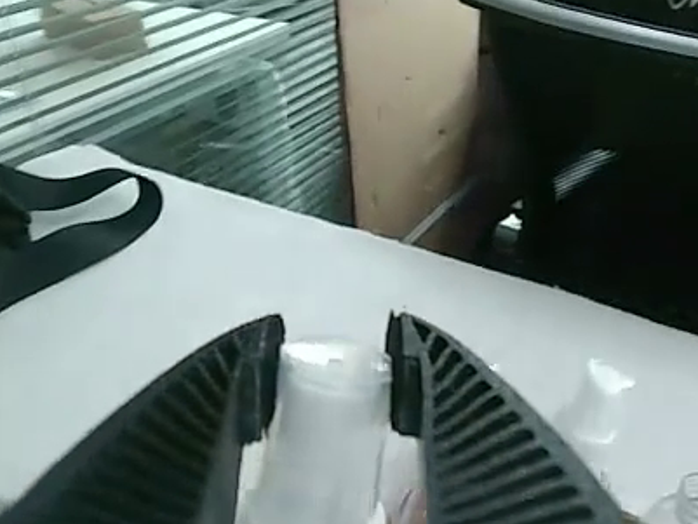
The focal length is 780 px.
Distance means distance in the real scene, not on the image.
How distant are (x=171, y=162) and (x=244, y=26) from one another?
219 mm

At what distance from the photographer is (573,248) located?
75.4 cm

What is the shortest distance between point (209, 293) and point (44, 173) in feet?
0.915

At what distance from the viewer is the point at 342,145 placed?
4.354 ft

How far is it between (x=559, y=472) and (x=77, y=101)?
0.896m

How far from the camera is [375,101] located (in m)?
1.332

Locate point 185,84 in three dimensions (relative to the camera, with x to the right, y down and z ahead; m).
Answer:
(-0.213, -0.232, 1.013)

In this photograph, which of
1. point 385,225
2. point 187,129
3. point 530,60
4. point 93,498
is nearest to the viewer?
point 93,498

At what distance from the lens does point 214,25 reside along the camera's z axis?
1.036 meters

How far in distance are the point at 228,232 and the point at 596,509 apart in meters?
0.566

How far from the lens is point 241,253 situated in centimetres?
61.6

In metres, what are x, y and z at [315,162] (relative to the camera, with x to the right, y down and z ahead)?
(-0.055, -0.165, 1.293)

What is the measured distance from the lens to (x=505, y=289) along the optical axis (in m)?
0.566

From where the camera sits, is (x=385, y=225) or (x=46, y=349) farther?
(x=385, y=225)

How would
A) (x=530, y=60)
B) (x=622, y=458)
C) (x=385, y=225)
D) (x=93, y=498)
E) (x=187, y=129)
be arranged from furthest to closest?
(x=385, y=225) → (x=187, y=129) → (x=530, y=60) → (x=622, y=458) → (x=93, y=498)

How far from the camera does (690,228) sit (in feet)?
2.183

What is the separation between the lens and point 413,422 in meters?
0.125

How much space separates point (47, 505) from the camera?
0.279 feet

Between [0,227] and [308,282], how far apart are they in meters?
0.239

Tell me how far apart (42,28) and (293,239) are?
0.424m

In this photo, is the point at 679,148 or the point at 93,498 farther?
the point at 679,148

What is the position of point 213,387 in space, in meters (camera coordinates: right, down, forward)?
(-0.018, 0.017, 0.108)
